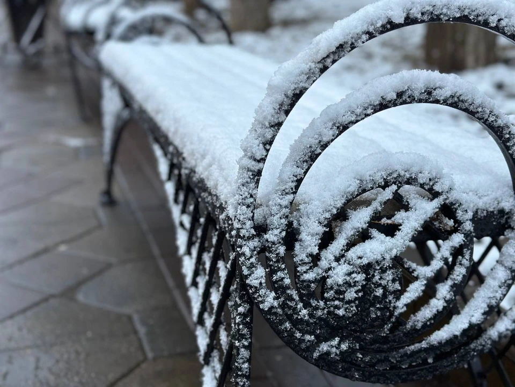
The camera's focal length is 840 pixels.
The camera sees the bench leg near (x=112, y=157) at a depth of 2.76m.
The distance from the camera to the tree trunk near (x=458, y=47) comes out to 3.96m.
